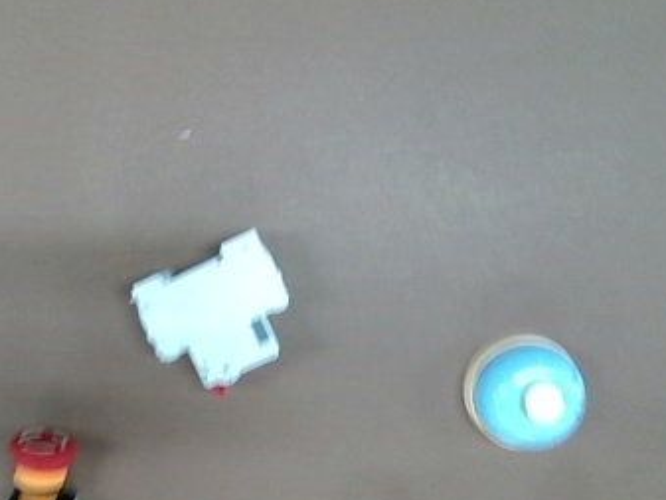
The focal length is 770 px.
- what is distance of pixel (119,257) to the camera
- approx. 0.431 metres
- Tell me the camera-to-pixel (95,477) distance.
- approx. 0.433 metres
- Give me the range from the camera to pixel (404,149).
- approx. 0.450 metres
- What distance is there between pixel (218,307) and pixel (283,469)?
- approx. 0.114 metres
